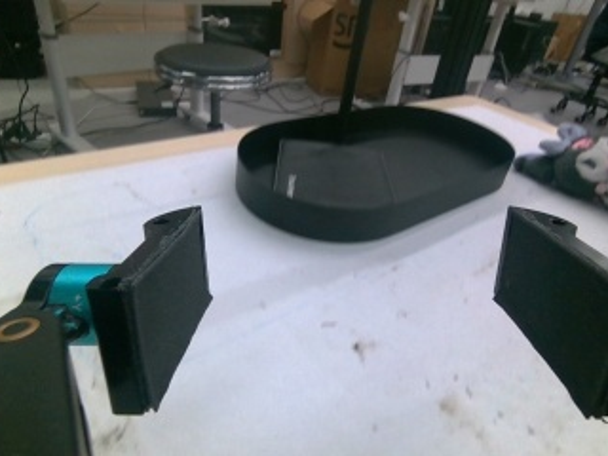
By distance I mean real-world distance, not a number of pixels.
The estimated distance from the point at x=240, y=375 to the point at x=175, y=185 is 0.184 m.
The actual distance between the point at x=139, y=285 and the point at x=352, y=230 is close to 0.223 m.
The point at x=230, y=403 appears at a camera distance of 0.184 m.
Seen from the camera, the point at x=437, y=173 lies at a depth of 0.406 m.
